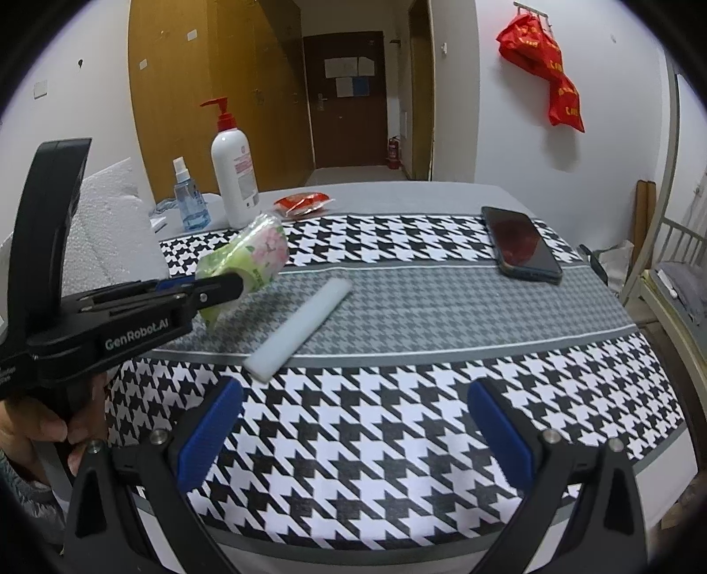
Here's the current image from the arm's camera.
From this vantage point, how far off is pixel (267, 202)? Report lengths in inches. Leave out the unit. 17.4
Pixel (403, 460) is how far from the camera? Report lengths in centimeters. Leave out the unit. 12.8
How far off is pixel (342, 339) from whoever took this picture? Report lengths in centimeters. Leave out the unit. 19.9
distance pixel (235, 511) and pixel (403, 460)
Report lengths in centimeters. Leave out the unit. 9.9
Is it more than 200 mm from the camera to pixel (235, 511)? No.
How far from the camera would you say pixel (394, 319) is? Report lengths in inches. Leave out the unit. 8.3
